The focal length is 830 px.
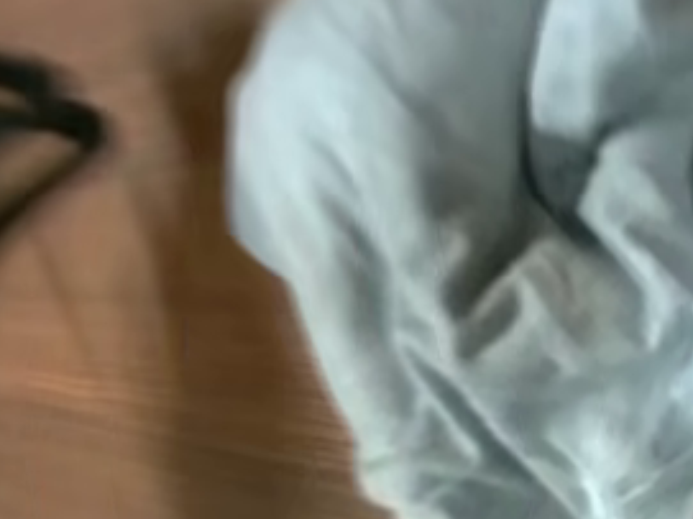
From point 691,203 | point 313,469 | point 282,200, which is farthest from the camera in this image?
point 313,469

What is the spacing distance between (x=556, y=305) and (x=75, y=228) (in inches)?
11.22

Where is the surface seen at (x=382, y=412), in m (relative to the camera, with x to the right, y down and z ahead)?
(0.010, 0.039, 0.212)

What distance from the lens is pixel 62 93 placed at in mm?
278

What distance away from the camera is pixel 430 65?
206 mm

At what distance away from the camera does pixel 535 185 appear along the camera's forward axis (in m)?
0.205

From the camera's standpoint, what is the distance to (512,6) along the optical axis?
0.204 meters

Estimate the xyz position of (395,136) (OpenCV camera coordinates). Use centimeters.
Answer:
(1.3, -3.0, 20.6)

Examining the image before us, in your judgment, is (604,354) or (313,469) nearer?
(604,354)

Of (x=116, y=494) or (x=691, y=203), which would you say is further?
(x=116, y=494)

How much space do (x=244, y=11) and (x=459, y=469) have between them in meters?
0.200

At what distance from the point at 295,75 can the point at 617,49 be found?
0.087 meters

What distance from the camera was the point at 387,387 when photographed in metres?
0.213

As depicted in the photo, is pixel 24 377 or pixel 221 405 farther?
pixel 24 377

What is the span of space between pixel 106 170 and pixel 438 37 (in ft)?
0.750

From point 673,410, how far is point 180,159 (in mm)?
239

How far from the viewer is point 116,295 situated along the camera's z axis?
15.16 inches

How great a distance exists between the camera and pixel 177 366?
0.348m

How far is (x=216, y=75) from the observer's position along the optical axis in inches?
13.26

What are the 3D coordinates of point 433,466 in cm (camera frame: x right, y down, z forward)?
(2.2, 5.2, 20.4)

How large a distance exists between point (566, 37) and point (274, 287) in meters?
0.156

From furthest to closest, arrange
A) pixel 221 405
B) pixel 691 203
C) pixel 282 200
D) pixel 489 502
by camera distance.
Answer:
pixel 221 405
pixel 282 200
pixel 489 502
pixel 691 203

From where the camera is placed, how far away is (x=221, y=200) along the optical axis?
1.090 feet
